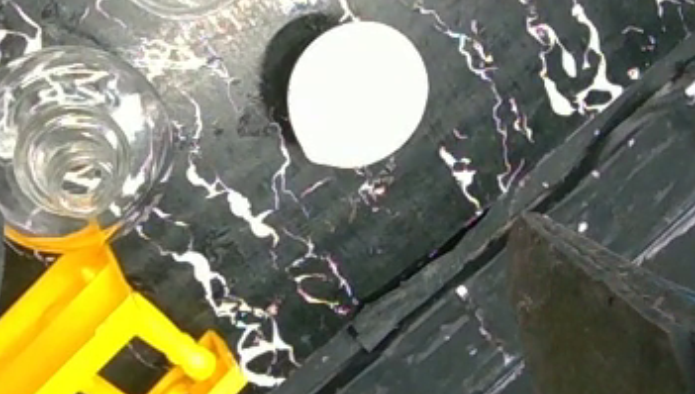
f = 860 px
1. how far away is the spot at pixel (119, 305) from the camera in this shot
30.3 centimeters
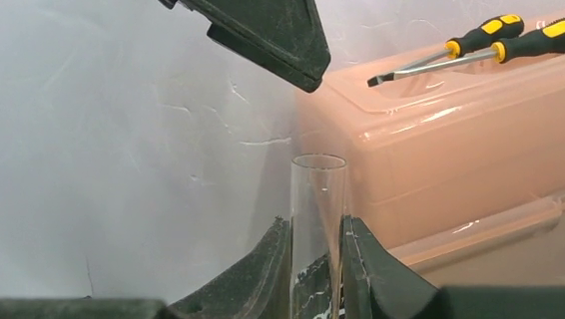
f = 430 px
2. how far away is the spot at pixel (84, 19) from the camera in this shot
44.0 centimeters
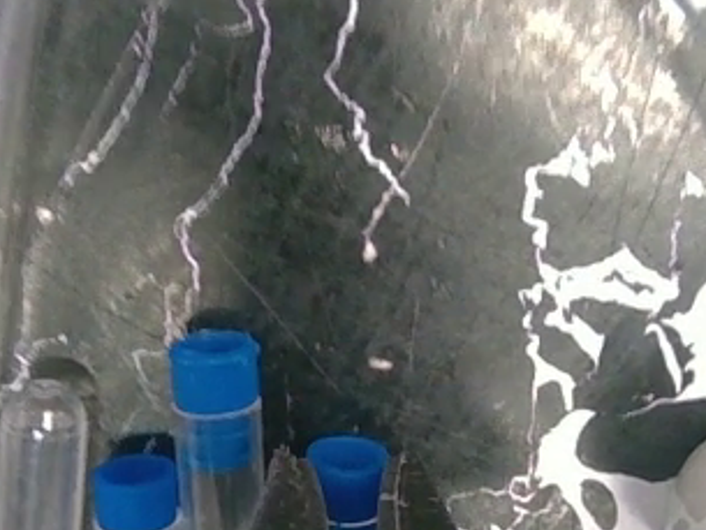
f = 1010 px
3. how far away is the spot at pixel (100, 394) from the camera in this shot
15.4 centimeters
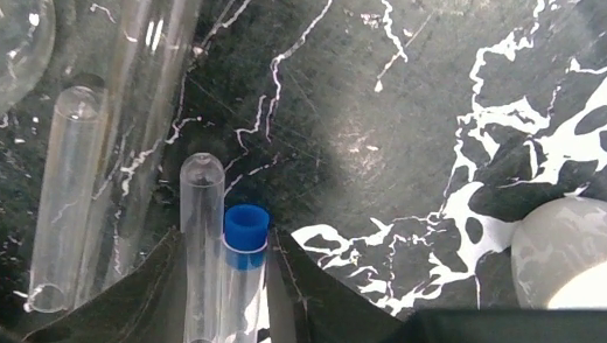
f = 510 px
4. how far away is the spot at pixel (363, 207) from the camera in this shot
15.4 centimeters
